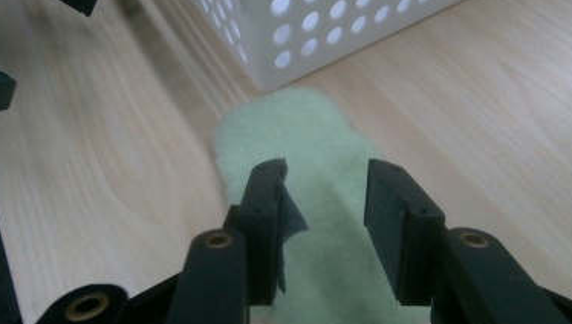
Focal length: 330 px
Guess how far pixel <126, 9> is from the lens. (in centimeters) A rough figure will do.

Somewhere near 22 cm.

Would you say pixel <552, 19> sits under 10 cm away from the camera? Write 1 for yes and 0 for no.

0

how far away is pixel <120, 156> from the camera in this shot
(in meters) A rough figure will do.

That's 0.17 m.

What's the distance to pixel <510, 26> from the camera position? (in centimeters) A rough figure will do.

Maybe 19 cm.

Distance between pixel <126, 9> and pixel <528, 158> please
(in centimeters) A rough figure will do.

About 25 cm.

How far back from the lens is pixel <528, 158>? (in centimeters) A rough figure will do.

Somewhere near 15 cm.

